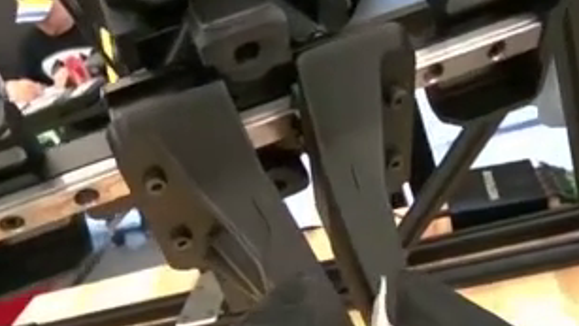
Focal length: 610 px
Who is nearer to the camera, the spot at x=132, y=95 or the spot at x=421, y=202? Answer in a sentence.
Between the spot at x=132, y=95 and the spot at x=421, y=202, the one more in the foreground is the spot at x=132, y=95.
Report the depth value at the spot at x=376, y=159. In mm, please. Answer in a sentence.
Measured from the camera, the spot at x=376, y=159 is 139 millimeters away.
Which one's further back, the spot at x=63, y=166 or the spot at x=125, y=114? Answer in a sentence.
Comparing the spot at x=125, y=114 and the spot at x=63, y=166, the more distant object is the spot at x=63, y=166.
Please tell me the depth of the spot at x=42, y=6 as seen from the camera. In mm, please. Answer in a sentence.
Seen from the camera, the spot at x=42, y=6 lies at a depth of 2571 millimeters.
Depth of the spot at x=189, y=142 from the viewer, in mm? Answer in a sentence.
The distance from the camera to the spot at x=189, y=142 is 137 millimeters.
